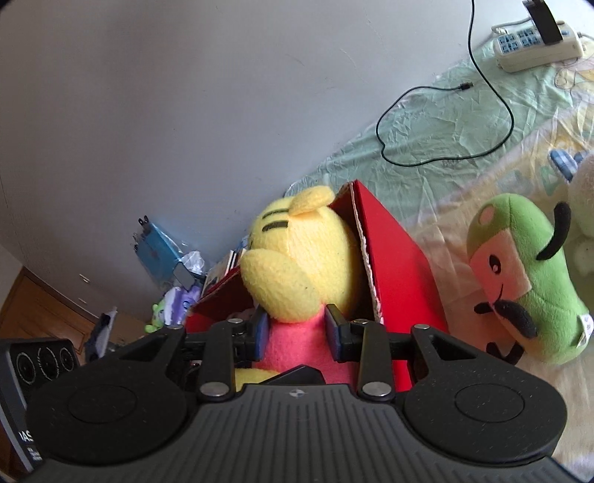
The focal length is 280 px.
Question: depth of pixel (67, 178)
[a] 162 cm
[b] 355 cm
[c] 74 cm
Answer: [c] 74 cm

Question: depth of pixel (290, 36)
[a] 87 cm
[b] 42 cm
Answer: [b] 42 cm

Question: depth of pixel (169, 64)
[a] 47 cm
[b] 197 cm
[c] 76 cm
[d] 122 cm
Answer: [a] 47 cm

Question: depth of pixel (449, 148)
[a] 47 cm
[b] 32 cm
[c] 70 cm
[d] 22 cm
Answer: [b] 32 cm

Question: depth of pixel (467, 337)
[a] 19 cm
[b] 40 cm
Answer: [a] 19 cm

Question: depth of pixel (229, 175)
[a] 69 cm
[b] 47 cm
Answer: [a] 69 cm

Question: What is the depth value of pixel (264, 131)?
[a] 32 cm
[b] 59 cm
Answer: [b] 59 cm

